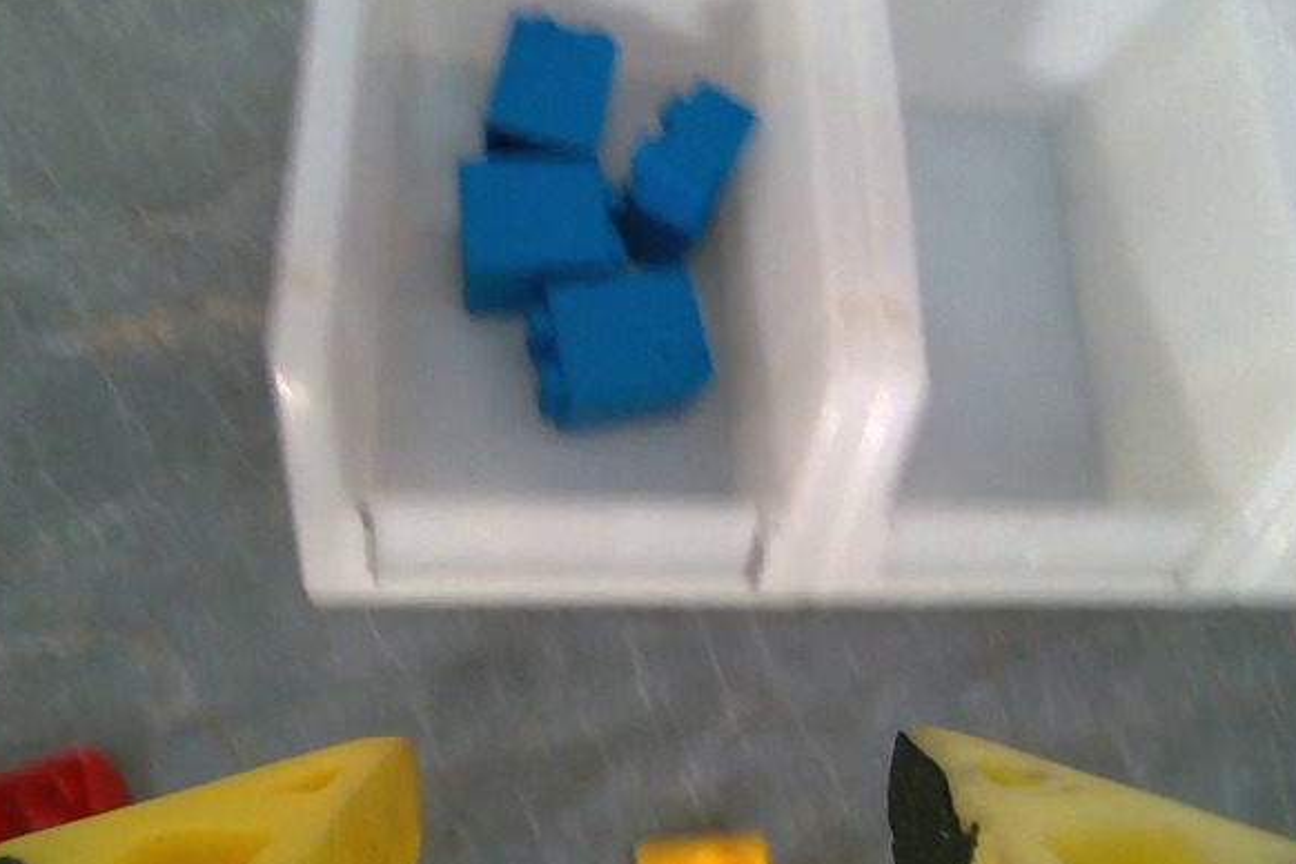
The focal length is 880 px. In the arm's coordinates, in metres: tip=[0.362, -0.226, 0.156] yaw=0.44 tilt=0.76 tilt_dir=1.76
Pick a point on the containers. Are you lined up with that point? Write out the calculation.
Containers: at (827, 477)
Spot straight below the gripper: (530, 739)
Error right in the picture: about 0.060 m
Error up in the picture: about 0.057 m
Picture right, in the arm's axes = (cos(yaw), sin(yaw)) = (cos(0.44), sin(0.44)) = (0.905, 0.426)
Picture up, in the arm's axes = (-sin(yaw), cos(yaw)) = (-0.426, 0.905)
Move = error right * picture right + error up * picture up = 0.060 * (0.905, 0.426) + 0.057 * (-0.426, 0.905) = (0.030, 0.077) m
Target = tip + move = (0.362, -0.226) + (0.030, 0.077) = (0.392, -0.149) m
Distance to move = sqrt(0.030^2 + 0.077^2) = 0.083 m
Lined up (within 0.02 m)? 0.083 >= 0.02, so no
